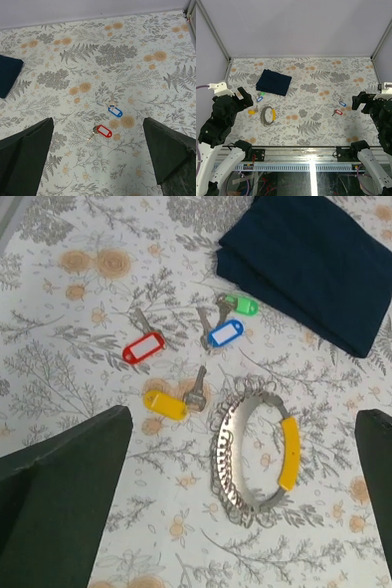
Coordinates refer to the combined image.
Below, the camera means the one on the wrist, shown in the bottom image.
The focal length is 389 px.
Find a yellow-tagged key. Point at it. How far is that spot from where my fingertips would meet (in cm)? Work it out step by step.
Where the fingertips would meet: pixel (241, 415), depth ≈ 14.9 cm
Yellow-tagged key: pixel (165, 404), depth ≈ 41.4 cm
Ahead = object depth − fingertip depth = 41.4 − 14.9 = 26.5 cm
Right of the fingertips ≈ -8.8 cm
Down from the fingertips ≈ 2.1 cm
Distance = √(ahead² + right² + down²) = √(26.5² + (-8.8)² + 2.1²) = 28.0 cm
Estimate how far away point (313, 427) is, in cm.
45.4
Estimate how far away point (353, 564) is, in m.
0.419
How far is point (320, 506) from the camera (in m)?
0.429
